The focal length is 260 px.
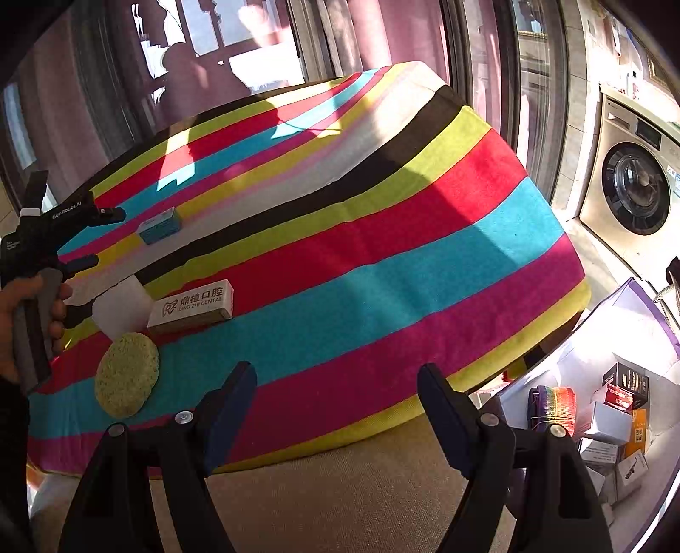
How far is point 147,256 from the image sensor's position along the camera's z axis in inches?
11.29

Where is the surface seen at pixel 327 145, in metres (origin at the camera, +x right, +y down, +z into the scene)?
(-0.010, -0.205, 0.319)

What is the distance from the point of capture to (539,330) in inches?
5.25

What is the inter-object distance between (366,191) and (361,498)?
272 mm

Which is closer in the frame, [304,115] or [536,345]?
[536,345]

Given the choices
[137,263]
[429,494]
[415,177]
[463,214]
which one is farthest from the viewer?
[137,263]

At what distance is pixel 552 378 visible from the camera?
22.3cm

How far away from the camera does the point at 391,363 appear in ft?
0.460

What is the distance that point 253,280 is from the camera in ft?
0.678

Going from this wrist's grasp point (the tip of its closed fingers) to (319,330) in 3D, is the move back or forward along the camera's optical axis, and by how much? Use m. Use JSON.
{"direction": "forward", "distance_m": 0.034}

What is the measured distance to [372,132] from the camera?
28.0 centimetres

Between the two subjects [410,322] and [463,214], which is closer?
[410,322]

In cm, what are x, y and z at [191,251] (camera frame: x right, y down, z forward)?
(-16.1, -5.0, 26.3)

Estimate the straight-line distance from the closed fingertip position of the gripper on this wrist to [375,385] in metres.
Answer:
0.024

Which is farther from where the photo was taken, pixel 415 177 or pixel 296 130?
pixel 296 130

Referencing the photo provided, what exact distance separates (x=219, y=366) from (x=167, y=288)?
0.424ft

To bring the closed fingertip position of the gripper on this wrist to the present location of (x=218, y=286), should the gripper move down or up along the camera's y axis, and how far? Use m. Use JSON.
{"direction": "up", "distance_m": 0.043}

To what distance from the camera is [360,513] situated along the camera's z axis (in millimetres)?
86

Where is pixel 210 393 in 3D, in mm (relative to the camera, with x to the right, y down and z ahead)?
(-45, 36, 83)

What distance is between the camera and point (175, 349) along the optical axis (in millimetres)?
170

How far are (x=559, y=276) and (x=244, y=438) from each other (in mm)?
248

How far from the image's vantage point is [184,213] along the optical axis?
1.096 feet

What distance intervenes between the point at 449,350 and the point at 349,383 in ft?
0.196

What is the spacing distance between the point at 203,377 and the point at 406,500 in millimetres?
140

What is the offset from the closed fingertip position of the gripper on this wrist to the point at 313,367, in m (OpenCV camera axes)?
(-0.013, 0.005, 0.017)

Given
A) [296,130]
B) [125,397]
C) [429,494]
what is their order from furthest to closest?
[296,130], [125,397], [429,494]

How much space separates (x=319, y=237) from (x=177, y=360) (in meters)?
0.157
